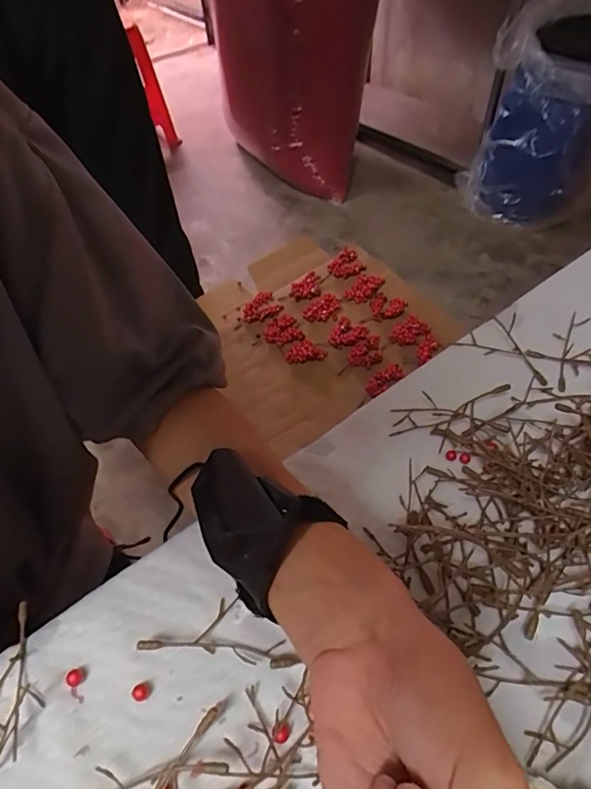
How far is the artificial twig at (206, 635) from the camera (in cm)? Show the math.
Edges: (138, 641), (299, 663)
True size ≈ 9.3 cm
Apparent size = sqrt((299 - 138)^2 + (663 - 641)^2) = 162 px
Focal length ≈ 480 px
Depth = focal length * true size / apparent size = 480 * 9.3 / 162 = 27.6 cm
